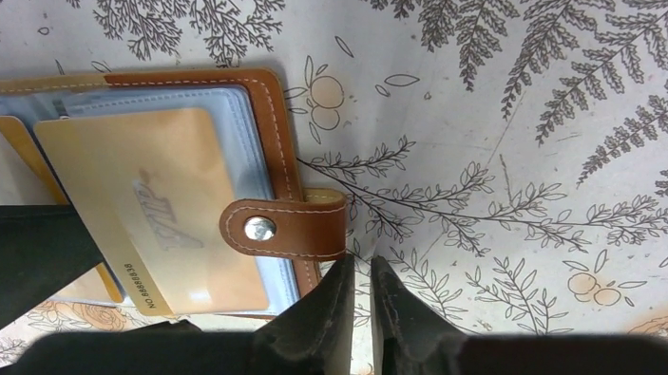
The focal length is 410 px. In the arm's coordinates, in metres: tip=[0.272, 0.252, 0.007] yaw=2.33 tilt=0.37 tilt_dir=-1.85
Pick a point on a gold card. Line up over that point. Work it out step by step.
Gold card: pixel (137, 161)
Going straight down, the gripper lands at: (363, 259)
Error right in the image ≈ -0.072 m
Error up in the image ≈ 0.040 m
Image right, in the arm's axes = (cos(yaw), sin(yaw)) = (cos(2.33), sin(2.33)) = (-0.688, 0.725)
Image up, in the arm's axes = (-sin(yaw), cos(yaw)) = (-0.725, -0.688)
Move = error right · image right + error up · image up = -0.072 · (-0.688, 0.725) + 0.040 · (-0.725, -0.688) = (0.021, -0.080) m
New position = tip + move = (0.272, 0.252) + (0.021, -0.080) = (0.293, 0.172) m
Distance to move = √(0.021² + (-0.080)²) = 0.083 m
Lined up to begin with (within 0.02 m)? 0.083 ≥ 0.02, so no
